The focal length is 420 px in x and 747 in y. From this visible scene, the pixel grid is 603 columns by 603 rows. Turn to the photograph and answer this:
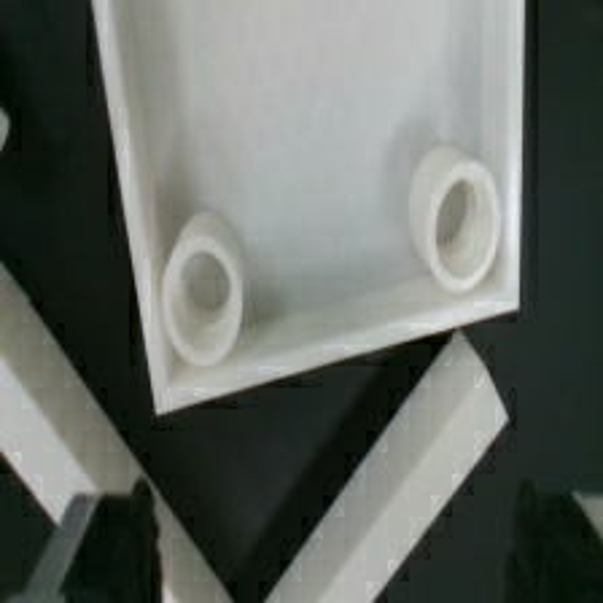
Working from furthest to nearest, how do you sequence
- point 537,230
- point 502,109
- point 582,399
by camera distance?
point 582,399, point 537,230, point 502,109

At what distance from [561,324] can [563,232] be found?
0.094 ft

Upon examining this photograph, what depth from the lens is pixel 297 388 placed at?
21.9cm

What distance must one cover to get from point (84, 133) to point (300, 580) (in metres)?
0.157

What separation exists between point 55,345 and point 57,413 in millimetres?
23

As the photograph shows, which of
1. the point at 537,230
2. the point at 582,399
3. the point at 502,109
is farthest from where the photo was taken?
the point at 582,399

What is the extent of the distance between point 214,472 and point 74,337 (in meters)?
0.077

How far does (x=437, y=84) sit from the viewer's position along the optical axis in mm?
200

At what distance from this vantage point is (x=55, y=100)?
0.184 meters

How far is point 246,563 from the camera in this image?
0.768 ft

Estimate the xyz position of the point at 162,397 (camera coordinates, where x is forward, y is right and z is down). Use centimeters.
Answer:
(18.3, -6.1, 2.4)

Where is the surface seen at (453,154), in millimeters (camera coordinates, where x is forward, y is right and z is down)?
(192, 67, -36)

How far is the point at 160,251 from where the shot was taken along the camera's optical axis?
0.194 metres

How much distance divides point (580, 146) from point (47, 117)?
251 mm

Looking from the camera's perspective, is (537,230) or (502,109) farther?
(537,230)

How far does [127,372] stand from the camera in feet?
0.682

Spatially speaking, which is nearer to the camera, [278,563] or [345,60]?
[345,60]

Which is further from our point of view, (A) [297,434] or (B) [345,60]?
(A) [297,434]

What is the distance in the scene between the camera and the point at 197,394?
7.25 inches

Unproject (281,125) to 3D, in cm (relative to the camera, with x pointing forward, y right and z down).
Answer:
(19.5, -1.1, -4.4)

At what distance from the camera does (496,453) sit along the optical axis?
24.0 cm

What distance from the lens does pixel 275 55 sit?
7.48 inches
